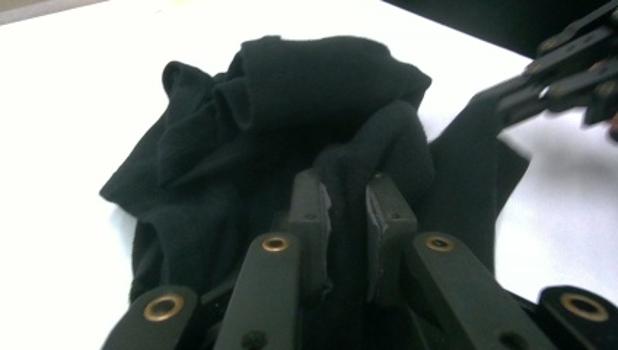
Prompt: How far is the spot at x=566, y=270 from me, looking through this camera in meters? A rough figure will do.
Response: 0.20

Prompt: I'd like the distance from the camera to the cloth at pixel x=350, y=166. I need it in meters. A rough figure will do.
Response: 0.11

Prompt: Depth reading at the spot at x=455, y=32 in meters? A rough figure will do.
Response: 0.43

